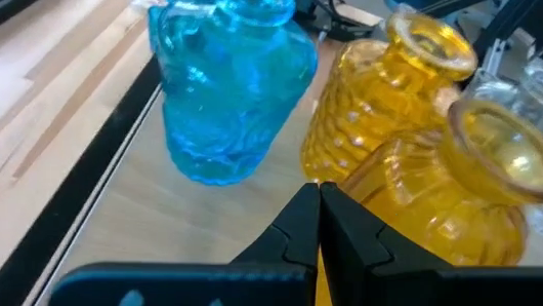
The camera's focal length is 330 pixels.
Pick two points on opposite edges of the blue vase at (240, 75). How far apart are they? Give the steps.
Real size ~ 6.7 cm
Opposite edges: (161, 87), (317, 64)
Apparent size = sqrt((317 - 161)**2 + (87 - 64)**2) = 158 px
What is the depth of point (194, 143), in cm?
15.2
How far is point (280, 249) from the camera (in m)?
0.062
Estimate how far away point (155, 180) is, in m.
0.172
